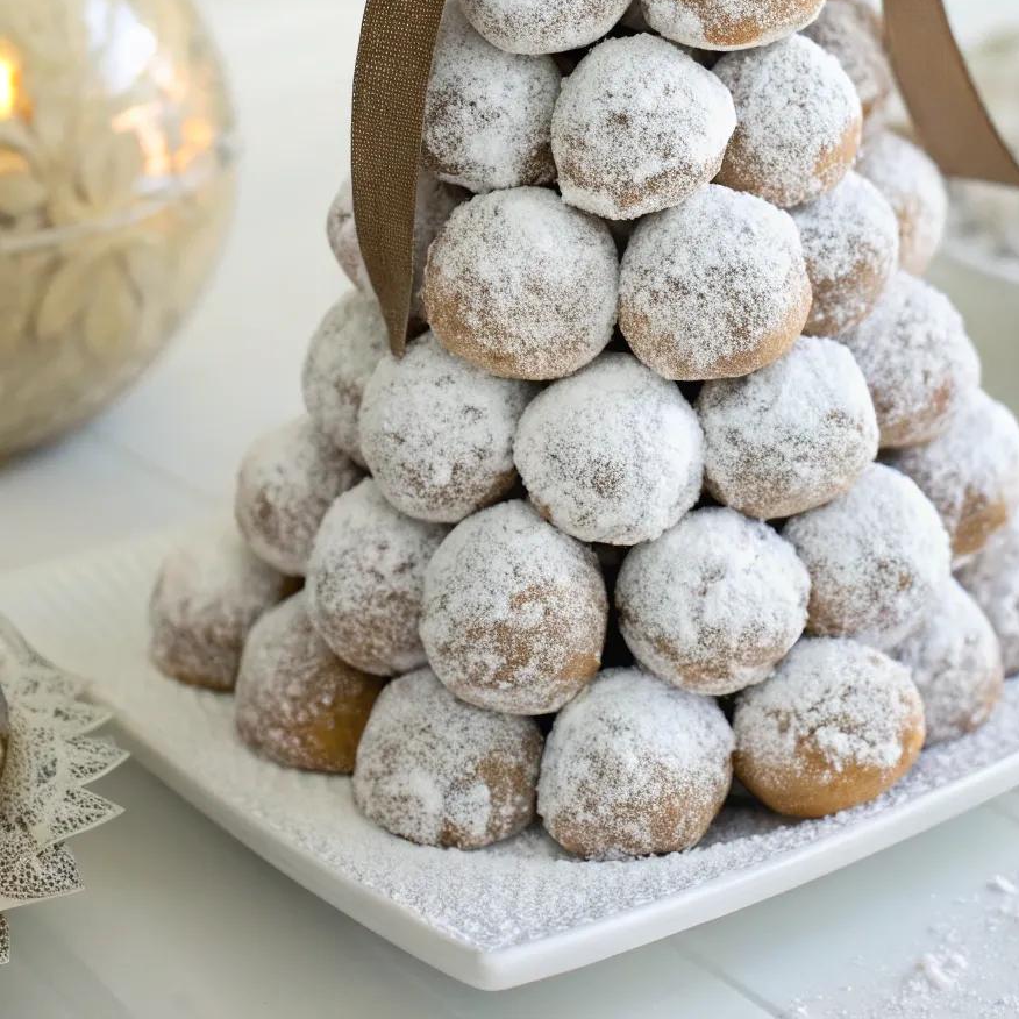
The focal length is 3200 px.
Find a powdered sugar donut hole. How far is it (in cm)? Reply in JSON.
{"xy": [513, 612], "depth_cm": 53.7}
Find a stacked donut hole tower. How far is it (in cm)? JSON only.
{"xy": [634, 335], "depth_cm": 54.1}
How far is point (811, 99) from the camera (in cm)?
54.9
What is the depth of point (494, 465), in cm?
55.0
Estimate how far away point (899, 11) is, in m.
0.611
